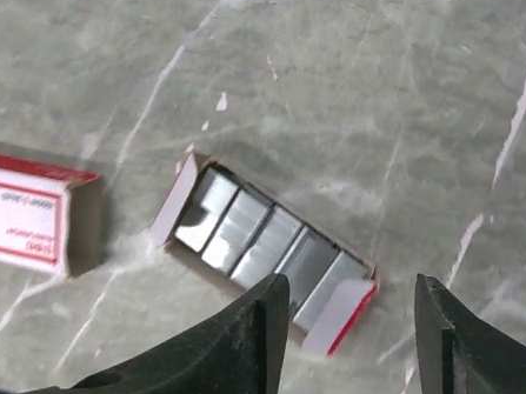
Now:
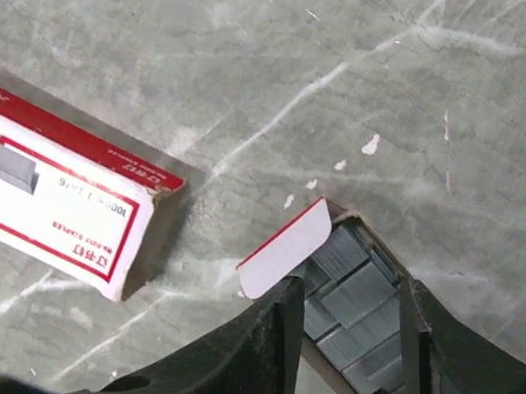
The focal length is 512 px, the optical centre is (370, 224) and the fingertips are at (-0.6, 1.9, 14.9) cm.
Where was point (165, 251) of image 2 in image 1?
[104, 236]
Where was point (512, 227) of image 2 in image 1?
[353, 132]
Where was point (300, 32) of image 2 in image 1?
[143, 33]
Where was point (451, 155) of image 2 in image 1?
[284, 89]
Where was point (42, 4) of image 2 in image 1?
out of view
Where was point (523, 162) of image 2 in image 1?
[340, 76]
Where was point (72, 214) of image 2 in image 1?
[18, 219]
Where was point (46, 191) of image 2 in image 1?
out of view
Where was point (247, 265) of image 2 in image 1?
[155, 224]
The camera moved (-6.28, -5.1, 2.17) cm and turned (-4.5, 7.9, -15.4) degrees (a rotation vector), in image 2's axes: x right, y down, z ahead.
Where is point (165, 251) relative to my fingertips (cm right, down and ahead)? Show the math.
Same point in image 1: (104, 236)
Lens distortion: small
Without the rotation = (104, 236) rotated by (4.5, -7.9, 15.4) degrees = (18, 108)
Parallax in x = 18 - 165 = -147 px
Pixels from centre = 18 - 370 = -352 px
Depth = (focal length * move right - pixels from centre * move ahead) / parallax = (512 * (-6.28) - (-352) * 2.17) / (-147) = (-3215.36 - (-763.84)) / (-147) = -2451.52 / (-147) = 16.7 cm
Right of the camera = (x - centre x) * depth / focal length = (165 - 370) * 16.7 / 512 = -6.7 cm
Down from the camera = (y - centre y) * depth / focal length = (251 - 224) * 16.7 / 512 = 0.9 cm
Offset = (right, down, depth) - fingertips = (-6.7, 0.9, 16.7) - (-0.6, 1.9, 14.9) = (-6.1, -1.0, 1.8) cm
If I closed now, would that point be between the fingertips? no
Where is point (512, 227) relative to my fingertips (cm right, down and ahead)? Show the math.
Same point in image 1: (353, 132)
Lens distortion: small
Without the rotation = (353, 132) rotated by (4.5, -7.9, 15.4) degrees = (313, 78)
Parallax in x = 313 - 512 = -199 px
Pixels from centre = 313 - 370 = -57 px
Depth = (focal length * move right - pixels from centre * move ahead) / parallax = (512 * (-6.28) - (-57) * 2.17) / (-199) = (-3215.36 - (-123.69)) / (-199) = -3091.67 / (-199) = 15.5 cm
Right of the camera = (x - centre x) * depth / focal length = (512 - 370) * 15.5 / 512 = 4.3 cm
Down from the camera = (y - centre y) * depth / focal length = (227 - 224) * 15.5 / 512 = 0.1 cm
Offset = (right, down, depth) - fingertips = (4.3, 0.1, 15.5) - (-0.6, 1.9, 14.9) = (4.9, -1.8, 0.6) cm
If I closed now, would that point be between the fingertips? no
